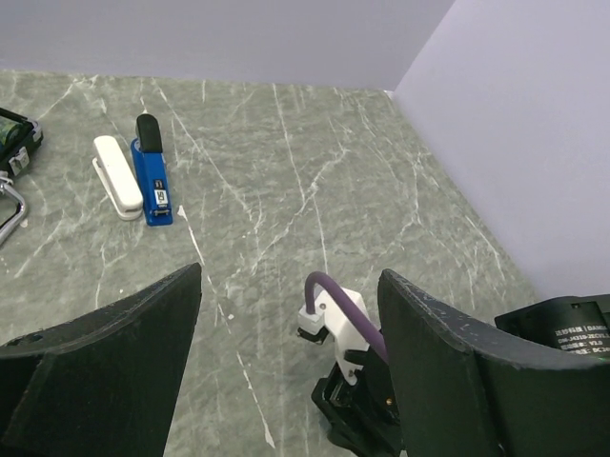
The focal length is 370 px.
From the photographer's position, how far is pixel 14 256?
0.396 m

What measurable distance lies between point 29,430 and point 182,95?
66.0 centimetres

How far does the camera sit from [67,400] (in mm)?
66

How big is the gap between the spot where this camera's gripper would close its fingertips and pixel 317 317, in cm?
16.3

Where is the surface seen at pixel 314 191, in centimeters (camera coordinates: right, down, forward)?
(1.7, -6.6, 63.5)

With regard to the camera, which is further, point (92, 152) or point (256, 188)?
point (256, 188)

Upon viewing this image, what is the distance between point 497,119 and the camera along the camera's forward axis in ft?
2.503

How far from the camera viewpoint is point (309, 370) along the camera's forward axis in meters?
0.454

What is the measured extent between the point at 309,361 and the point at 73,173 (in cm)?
38.5

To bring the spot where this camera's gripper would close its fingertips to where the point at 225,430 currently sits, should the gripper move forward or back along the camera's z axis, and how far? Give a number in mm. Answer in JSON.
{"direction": "forward", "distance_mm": 232}

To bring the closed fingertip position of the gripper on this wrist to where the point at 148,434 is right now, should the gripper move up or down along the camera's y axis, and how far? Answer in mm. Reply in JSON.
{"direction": "down", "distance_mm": 38}

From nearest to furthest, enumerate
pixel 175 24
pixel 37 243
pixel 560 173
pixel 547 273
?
pixel 37 243 < pixel 175 24 < pixel 560 173 < pixel 547 273

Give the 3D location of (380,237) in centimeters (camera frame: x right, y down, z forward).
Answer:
(13.1, 1.1, 63.6)

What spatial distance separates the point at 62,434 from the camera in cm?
6.9

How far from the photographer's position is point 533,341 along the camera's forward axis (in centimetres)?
24.0

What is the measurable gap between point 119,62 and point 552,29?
747 millimetres

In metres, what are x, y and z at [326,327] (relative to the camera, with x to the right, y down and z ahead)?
(0.019, 0.080, 0.307)

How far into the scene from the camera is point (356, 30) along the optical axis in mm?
753

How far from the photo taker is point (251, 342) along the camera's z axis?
44.6cm

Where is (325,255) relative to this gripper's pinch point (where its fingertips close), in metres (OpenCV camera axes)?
(0.039, 0.020, 0.416)

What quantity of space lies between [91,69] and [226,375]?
517 mm

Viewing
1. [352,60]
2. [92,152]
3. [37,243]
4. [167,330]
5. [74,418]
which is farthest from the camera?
[352,60]

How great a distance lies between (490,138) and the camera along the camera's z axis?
78.0cm

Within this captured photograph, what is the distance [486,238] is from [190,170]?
590mm

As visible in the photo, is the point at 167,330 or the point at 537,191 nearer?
the point at 167,330

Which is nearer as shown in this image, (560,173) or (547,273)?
(560,173)

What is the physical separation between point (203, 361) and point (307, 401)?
0.129m
